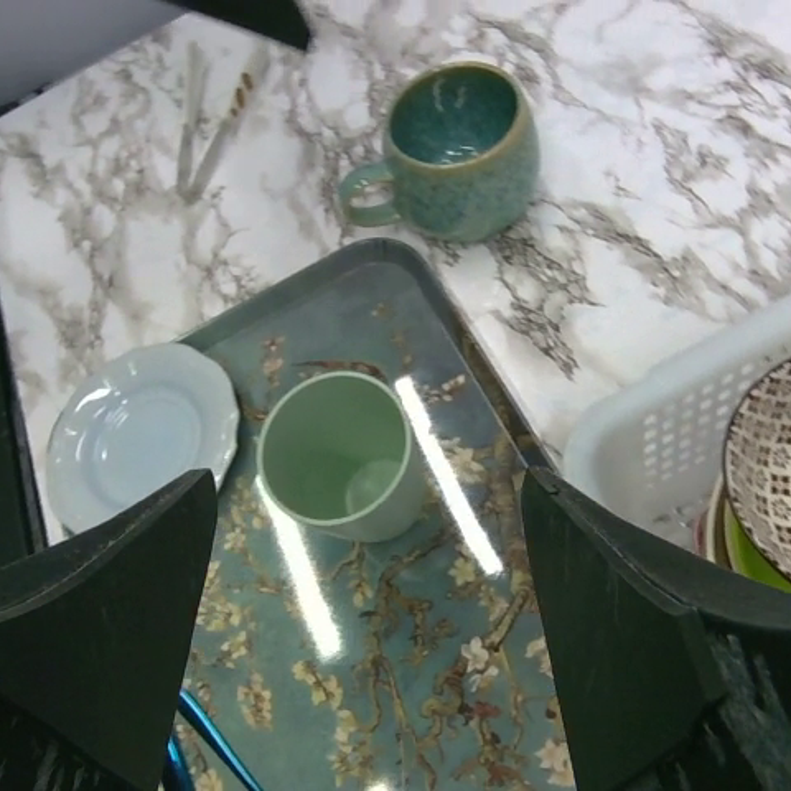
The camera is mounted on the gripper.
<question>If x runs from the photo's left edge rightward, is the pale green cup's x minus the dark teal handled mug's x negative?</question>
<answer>yes</answer>
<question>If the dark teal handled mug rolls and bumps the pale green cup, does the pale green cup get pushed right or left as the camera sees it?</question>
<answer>left</answer>
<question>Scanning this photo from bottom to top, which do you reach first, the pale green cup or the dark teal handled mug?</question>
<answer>the pale green cup</answer>
